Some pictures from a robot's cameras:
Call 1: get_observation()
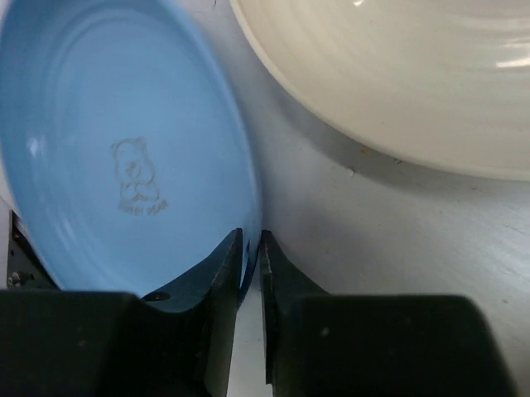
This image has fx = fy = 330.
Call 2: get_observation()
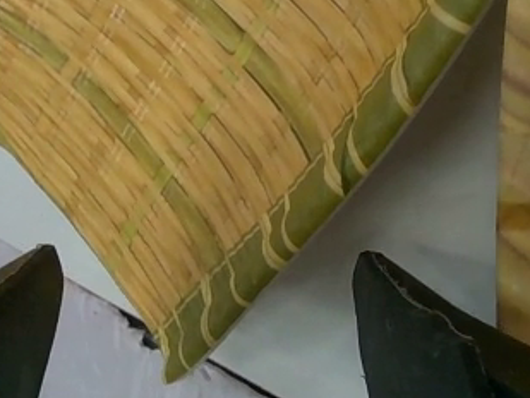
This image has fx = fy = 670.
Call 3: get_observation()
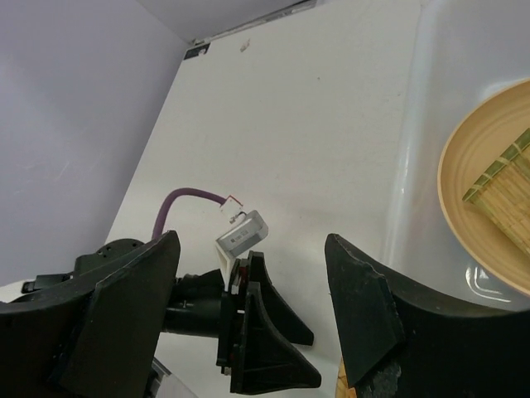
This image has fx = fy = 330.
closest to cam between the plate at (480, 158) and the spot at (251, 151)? plate at (480, 158)
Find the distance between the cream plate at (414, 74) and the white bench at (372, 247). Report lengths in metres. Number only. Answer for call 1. 0.065
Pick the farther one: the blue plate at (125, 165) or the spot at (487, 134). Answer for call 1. blue plate at (125, 165)
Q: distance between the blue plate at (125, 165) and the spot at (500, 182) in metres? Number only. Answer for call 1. 0.177
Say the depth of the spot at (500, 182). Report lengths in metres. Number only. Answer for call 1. 0.102
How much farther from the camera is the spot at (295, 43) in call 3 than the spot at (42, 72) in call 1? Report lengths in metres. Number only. 0.413
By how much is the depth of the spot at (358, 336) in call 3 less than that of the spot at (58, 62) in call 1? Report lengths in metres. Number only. 0.092
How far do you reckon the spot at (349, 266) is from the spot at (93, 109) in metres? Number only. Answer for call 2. 0.095
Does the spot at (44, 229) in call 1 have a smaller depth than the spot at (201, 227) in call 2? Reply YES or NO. NO
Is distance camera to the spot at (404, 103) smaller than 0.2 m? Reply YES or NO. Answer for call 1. YES
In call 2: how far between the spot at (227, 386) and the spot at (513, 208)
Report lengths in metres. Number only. 0.140
